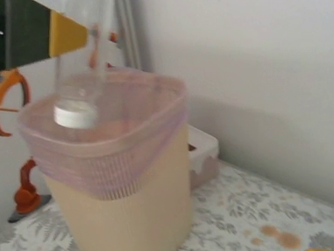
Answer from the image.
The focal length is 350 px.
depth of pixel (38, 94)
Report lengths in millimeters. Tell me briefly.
Pixel (38, 94) has a depth from the camera of 817 millimeters.

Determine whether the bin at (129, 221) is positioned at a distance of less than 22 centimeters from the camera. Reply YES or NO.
NO.

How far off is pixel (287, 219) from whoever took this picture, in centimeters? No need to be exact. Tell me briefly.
The camera is separated from pixel (287, 219) by 68 centimeters.

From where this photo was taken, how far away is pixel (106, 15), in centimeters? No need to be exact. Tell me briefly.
Pixel (106, 15) sits 30 centimeters from the camera.

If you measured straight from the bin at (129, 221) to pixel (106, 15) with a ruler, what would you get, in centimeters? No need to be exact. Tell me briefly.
Measured in 3D, the distance from the bin at (129, 221) to pixel (106, 15) is 33 centimeters.

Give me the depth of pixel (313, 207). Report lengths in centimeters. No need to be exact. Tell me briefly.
Along the camera's viewing axis, pixel (313, 207) is 70 centimeters out.

